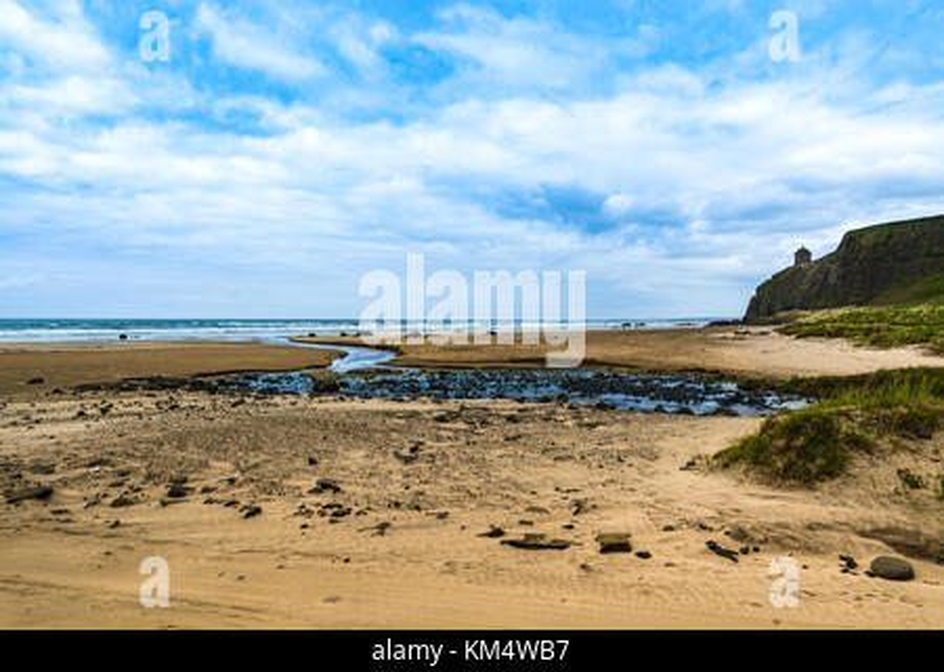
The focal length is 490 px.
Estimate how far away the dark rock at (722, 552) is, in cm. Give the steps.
Opposite edges: (705, 543), (739, 560)
Physical size ≈ 43.8 cm
Size in pixels = √((739 − 705)² + (560 − 543)²) = 38 px
Distance = focal length × physical size ÷ size in pixels = 490 × 43.8 ÷ 38 = 564.8 cm
